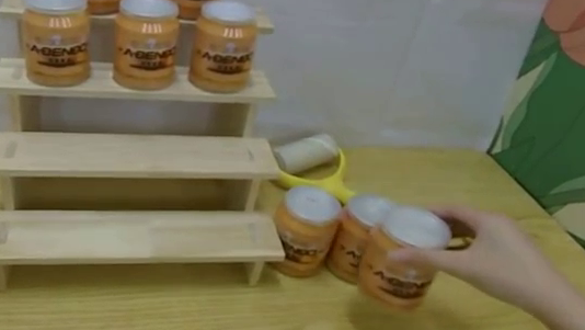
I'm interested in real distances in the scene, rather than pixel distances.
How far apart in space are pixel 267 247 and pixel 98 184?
0.768ft

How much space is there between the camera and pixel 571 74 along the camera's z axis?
0.774m

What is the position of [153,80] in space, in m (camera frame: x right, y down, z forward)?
(-0.141, -0.094, 0.524)

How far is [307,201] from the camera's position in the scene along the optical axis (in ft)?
1.906

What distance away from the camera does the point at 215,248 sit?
0.544 meters

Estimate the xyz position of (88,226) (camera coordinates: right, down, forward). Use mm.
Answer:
(-202, 68, 513)

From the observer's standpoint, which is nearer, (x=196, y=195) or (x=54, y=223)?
(x=54, y=223)

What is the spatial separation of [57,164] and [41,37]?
137 millimetres

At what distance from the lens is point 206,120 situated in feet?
2.384

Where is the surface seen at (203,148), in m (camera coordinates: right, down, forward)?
(-0.095, -0.019, 0.566)

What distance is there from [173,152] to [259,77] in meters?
0.144

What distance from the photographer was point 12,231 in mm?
482

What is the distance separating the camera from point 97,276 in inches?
20.63

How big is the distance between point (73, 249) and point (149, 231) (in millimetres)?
79

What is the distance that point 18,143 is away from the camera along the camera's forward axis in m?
0.501

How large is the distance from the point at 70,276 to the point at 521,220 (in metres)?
0.581

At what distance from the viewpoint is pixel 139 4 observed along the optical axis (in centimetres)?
48.4

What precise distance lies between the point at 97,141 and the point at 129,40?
0.122 meters

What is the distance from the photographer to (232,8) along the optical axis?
0.529m
